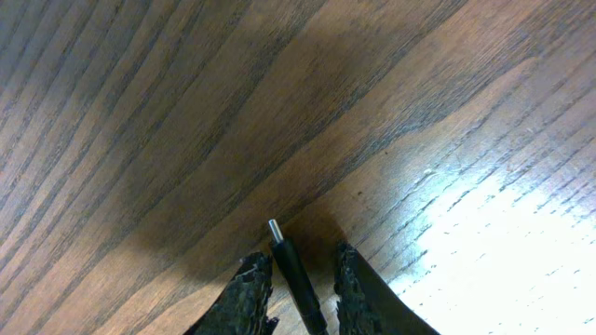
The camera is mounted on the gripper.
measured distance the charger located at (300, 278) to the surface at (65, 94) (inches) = 3.7
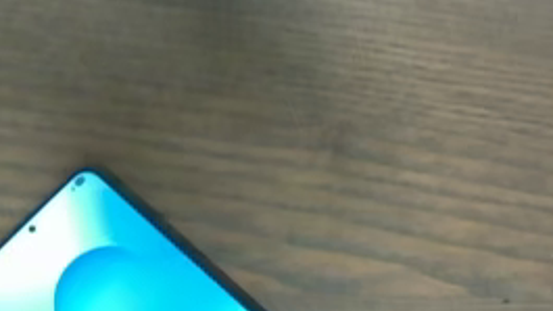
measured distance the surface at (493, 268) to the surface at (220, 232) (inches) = 5.4
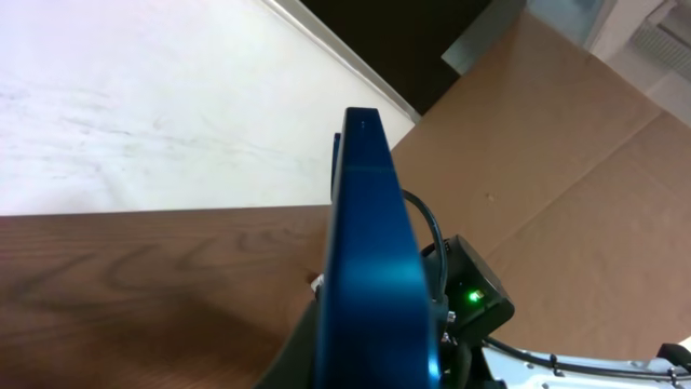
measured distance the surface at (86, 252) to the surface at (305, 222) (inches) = 20.8
